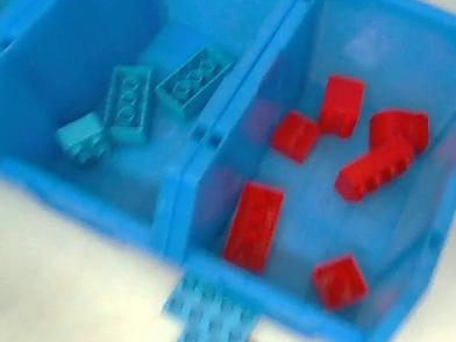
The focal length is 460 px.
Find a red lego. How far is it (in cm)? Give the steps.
Position in the image: (259, 206)
Edge pixels: (233, 221), (273, 233)
Size in pixels = sqrt((273 - 233)^2 + (233 - 221)^2) = 42 px
True size: about 3.2 cm
Distance = focal length * true size / size in pixels = 460 * 3.2 / 42 = 35.0 cm
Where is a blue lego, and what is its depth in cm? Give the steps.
Position in the image: (130, 94)
Edge pixels: (106, 103), (152, 106)
Size in pixels = sqrt((152 - 106)^2 + (106 - 103)^2) = 46 px
True size: about 3.7 cm
Distance = focal length * true size / size in pixels = 460 * 3.7 / 46 = 37.0 cm
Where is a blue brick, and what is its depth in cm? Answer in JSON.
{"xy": [187, 90], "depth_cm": 38.7}
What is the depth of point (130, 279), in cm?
35.0
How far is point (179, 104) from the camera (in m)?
0.382
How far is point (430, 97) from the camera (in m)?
0.380
